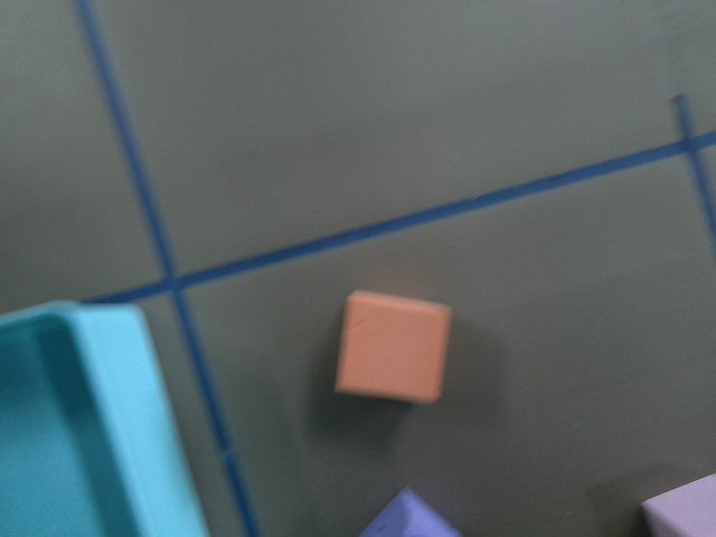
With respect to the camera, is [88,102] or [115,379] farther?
[88,102]

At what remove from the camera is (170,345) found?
38.5 centimetres

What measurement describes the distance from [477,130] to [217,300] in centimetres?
22.8

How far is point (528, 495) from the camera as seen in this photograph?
39.1cm

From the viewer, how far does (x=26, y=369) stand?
383mm

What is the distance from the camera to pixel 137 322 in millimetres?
371

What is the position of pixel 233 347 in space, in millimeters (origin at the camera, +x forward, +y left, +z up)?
(385, 93, -56)

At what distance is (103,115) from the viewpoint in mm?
379

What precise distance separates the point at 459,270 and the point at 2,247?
0.336 m

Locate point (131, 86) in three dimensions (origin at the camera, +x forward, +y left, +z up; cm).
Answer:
(37.8, 16.5, 13.4)

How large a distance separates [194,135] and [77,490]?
277 millimetres

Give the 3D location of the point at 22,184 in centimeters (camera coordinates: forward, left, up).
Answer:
(38.0, 24.6, 6.4)

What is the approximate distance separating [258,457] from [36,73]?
325 millimetres

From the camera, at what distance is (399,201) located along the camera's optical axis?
0.383 metres

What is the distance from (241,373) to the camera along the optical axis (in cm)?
38.6

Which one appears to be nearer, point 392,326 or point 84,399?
point 392,326

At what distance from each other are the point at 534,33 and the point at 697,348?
26.4 centimetres

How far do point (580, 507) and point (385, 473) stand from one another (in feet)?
0.490

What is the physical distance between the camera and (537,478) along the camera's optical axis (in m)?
0.390

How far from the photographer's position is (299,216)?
15.07 inches
